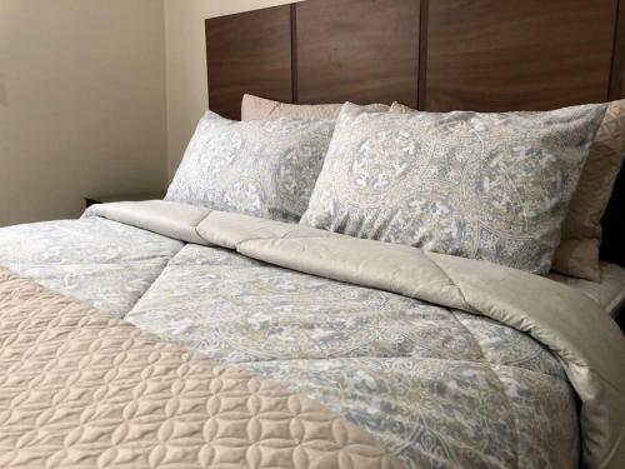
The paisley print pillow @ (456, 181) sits 213 centimetres from the camera.
